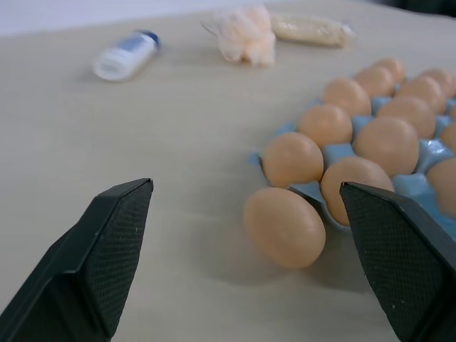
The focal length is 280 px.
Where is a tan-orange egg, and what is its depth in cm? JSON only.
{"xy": [292, 157], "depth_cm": 17.0}
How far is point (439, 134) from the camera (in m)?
0.204
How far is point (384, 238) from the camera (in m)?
0.075
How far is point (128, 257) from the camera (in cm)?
7.7
